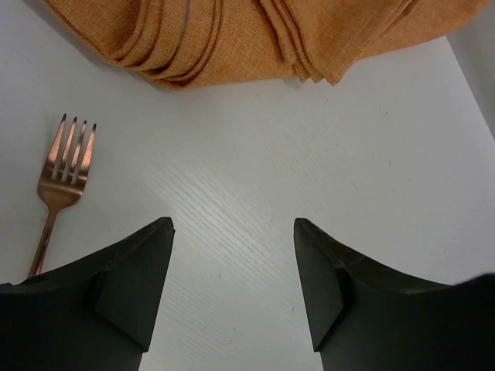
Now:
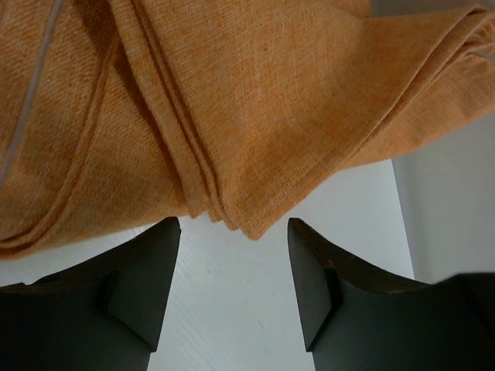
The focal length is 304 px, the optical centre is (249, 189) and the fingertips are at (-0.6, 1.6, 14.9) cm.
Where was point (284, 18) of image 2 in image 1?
out of view
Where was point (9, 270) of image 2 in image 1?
[177, 102]
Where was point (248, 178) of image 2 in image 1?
[322, 39]
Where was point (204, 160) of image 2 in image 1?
[289, 20]
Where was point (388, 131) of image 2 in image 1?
[437, 7]
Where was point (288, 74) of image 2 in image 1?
out of view
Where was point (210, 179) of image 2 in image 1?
[295, 37]
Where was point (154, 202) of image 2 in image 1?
[262, 52]
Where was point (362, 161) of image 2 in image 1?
[417, 38]
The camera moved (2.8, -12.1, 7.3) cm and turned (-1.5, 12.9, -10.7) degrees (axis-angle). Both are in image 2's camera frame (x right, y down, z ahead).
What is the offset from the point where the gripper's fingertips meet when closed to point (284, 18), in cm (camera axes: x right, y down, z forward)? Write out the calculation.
Same point in image 1: out of view, so can't triangulate
Depth by eye ≈ 18.3 cm
Right of the camera = (x - centre x) * depth / focal length = (284 - 249) * 18.3 / 304 = 2.1 cm
Down from the camera = (y - centre y) * depth / focal length = (18 - 189) * 18.3 / 304 = -10.3 cm
Offset = (right, down, depth) - fingertips = (2.1, -10.3, 18.3) - (-0.6, 1.6, 14.9) = (2.7, -11.9, 3.4) cm
Between the fingers? no
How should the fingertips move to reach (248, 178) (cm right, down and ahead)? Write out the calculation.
Same point in image 1: (322, 39)
Lens distortion: small
Corrected for the turn = (322, 39) rotated by (1.5, -12.9, 10.7) degrees = (279, 44)
Disparity in y = 44 - 178 = -134 px
Pixels from centre = 44 - 189 = -145 px
Depth = (focal length * move down - pixels from centre * move ahead) / disparity = (304 * (-12.1) - (-145) * 7.3) / (-134) = (-3678.4 - (-1058.5)) / (-134) = -2619.9 / (-134) = 19.6 cm
Right of the camera = (x - centre x) * depth / focal length = (248 - 249) * 19.6 / 304 = -0.1 cm
Down from the camera = (y - centre y) * depth / focal length = (178 - 189) * 19.6 / 304 = -0.7 cm
Offset = (right, down, depth) - fingertips = (-0.1, -0.7, 19.6) - (-0.6, 1.6, 14.9) = (0.5, -2.3, 4.7) cm
Between the fingers? no
